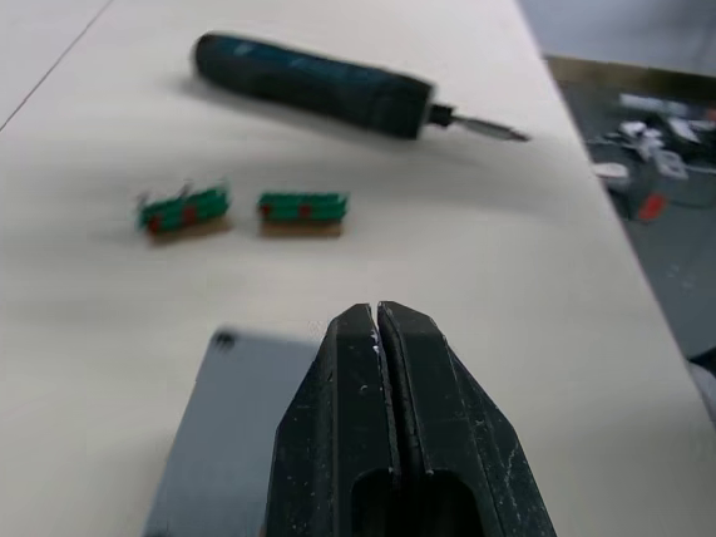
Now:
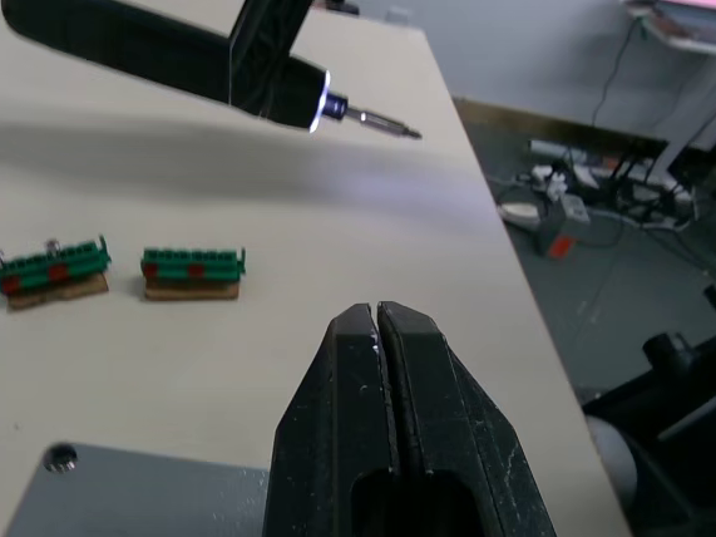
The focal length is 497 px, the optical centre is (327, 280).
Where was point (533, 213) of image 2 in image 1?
[622, 173]
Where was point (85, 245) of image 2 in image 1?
[212, 190]
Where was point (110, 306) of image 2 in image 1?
[232, 244]
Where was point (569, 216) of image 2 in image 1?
[664, 174]
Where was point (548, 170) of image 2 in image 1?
[640, 125]
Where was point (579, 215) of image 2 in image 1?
[675, 172]
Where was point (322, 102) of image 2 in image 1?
moved
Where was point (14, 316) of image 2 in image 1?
[155, 251]
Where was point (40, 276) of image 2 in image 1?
[176, 217]
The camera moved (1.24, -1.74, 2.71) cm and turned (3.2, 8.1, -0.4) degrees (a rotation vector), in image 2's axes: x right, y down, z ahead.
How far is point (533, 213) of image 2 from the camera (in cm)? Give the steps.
Same point in image 1: (622, 173)
Lens distortion: small
Without the rotation = (622, 173) rotated by (-3.2, -8.1, 0.4) degrees = (532, 210)
Shift in y = 210 − 213 = -3 px, too small to triangulate
Depth ≈ 129.5 cm
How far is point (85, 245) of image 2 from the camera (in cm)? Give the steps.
Same point in image 1: (212, 190)
Lens distortion: small
Without the rotation = (212, 190) rotated by (-3.2, -8.1, 0.4) degrees = (137, 214)
Shift in x = 137 − 85 = 52 px
Pixels from centre = 137 − 327 = -190 px
Depth = (focal length × move right − pixels from centre × move ahead) / shift = (497 × 1.24 − (-190) × 2.71) / 52 = (616.28 − (-514.9)) / 52 = 1131.18 / 52 = 21.8 cm
